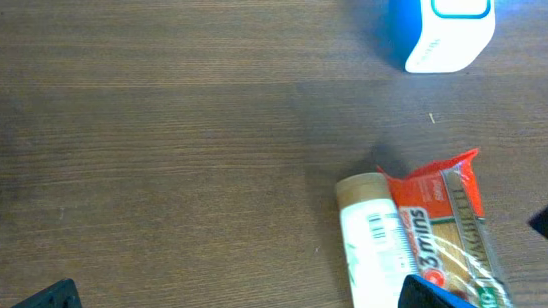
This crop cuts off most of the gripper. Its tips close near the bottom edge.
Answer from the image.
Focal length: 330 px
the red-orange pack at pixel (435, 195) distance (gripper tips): 261 mm.
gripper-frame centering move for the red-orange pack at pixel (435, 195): Right: 173 mm and down: 67 mm.
